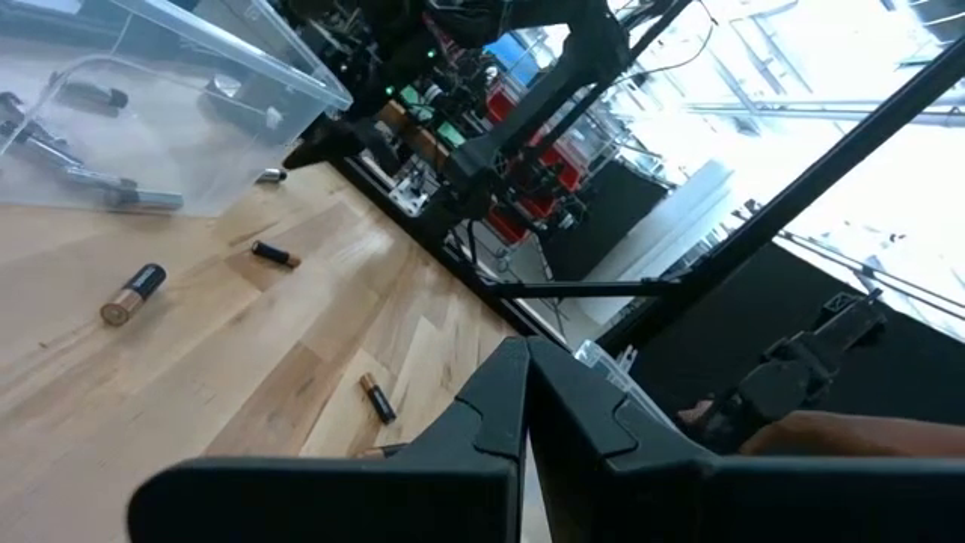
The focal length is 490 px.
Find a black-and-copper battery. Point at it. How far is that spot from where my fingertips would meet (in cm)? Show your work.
Where the fingertips would meet: pixel (531, 360), depth ≈ 11.0 cm
Black-and-copper battery: pixel (118, 309), depth ≈ 26.6 cm
Ahead = object depth - fingertip depth = 26.6 - 11.0 = 15.6 cm
Right of the fingertips ≈ -21.3 cm
Down from the fingertips ≈ 0.0 cm
Distance = √(ahead² + right² + down²) = √(15.6² + (-21.3)² + 0.0²) = 26.4 cm
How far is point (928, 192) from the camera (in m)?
3.522
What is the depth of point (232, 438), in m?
0.274
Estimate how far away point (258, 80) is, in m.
0.321
